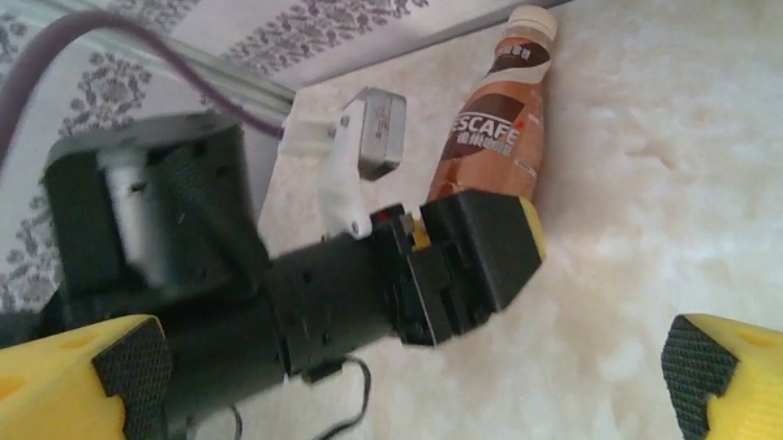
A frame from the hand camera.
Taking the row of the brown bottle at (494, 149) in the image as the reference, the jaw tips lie below it.
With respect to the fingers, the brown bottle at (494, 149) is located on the right.
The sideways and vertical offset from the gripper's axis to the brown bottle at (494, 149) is 46 mm to the right and 56 mm down.
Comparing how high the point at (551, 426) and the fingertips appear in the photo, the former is lower.
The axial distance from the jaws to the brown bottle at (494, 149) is 195 mm.
